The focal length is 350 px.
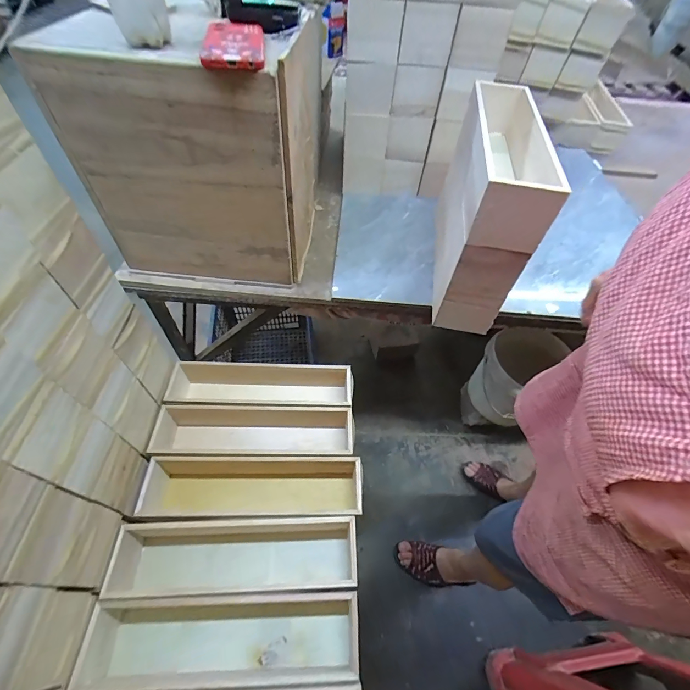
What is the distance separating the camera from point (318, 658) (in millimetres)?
545

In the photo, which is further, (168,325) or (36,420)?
(168,325)

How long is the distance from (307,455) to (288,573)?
20.1 centimetres

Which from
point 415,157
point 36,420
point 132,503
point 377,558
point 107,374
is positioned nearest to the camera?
point 36,420

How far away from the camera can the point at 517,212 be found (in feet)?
1.474

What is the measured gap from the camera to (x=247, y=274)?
682mm

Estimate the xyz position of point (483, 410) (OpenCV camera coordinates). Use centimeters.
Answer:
(44.8, 21.0, 111.8)

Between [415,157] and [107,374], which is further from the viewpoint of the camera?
[415,157]

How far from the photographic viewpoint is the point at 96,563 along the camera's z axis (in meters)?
0.506

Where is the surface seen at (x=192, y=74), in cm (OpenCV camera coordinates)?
(-18.6, -33.0, 42.2)

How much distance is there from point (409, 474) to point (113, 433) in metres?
0.911

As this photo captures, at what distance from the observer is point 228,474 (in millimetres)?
698

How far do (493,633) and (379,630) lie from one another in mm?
306

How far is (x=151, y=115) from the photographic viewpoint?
0.458 m

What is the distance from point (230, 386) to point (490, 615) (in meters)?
0.941

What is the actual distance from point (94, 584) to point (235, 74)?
2.330 feet

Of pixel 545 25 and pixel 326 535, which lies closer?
pixel 326 535

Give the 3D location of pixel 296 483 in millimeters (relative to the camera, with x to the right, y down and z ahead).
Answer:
(-98, 282, 704)

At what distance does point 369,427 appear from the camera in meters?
1.244

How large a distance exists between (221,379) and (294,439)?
21.4 centimetres

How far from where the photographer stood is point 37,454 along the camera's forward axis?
0.393 m

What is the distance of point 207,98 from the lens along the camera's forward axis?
439 millimetres

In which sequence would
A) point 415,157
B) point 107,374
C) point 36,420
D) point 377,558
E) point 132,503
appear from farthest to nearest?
point 377,558 → point 415,157 → point 132,503 → point 107,374 → point 36,420
